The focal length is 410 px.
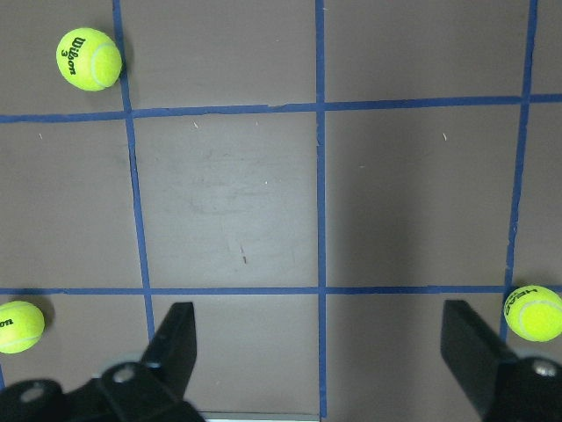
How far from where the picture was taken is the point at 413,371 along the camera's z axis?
0.569 metres

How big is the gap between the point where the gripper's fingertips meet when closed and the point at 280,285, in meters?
0.399

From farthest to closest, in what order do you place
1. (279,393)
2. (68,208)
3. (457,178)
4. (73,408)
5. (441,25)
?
(279,393) > (68,208) > (457,178) > (441,25) > (73,408)

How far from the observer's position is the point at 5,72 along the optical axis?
0.510 m

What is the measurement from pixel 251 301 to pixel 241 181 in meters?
0.165

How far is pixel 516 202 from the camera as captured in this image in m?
0.508

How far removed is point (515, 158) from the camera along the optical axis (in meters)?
0.497

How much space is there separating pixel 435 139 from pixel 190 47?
1.032 feet

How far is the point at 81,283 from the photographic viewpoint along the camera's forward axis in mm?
570

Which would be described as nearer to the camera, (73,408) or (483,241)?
(73,408)

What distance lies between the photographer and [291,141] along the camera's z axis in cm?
50.8

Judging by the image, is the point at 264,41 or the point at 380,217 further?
the point at 380,217

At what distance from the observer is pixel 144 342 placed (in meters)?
0.585

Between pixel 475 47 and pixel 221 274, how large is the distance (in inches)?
16.48

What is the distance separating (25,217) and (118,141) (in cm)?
17.4

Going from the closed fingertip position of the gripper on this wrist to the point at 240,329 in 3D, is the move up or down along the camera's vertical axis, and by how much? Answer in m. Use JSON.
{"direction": "down", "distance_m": 0.127}

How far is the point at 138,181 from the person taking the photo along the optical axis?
0.532 meters

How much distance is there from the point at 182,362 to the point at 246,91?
0.418m

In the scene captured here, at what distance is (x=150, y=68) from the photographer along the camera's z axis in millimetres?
499

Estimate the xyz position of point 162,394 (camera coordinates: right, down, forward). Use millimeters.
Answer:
(-28, 41, 90)

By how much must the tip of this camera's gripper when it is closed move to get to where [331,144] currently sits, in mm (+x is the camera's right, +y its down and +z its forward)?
(42, -118, 347)

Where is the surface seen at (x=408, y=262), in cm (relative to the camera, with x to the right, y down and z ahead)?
(15.7, 6.9, 53.5)

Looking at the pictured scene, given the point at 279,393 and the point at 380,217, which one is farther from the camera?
the point at 279,393

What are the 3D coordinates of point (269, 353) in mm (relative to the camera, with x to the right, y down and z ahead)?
(-27, 202, 576)

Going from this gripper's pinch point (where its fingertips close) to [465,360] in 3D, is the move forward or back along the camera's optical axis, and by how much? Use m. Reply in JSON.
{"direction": "back", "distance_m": 0.035}

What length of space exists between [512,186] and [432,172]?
9.9 cm

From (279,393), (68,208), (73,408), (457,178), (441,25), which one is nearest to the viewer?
(73,408)
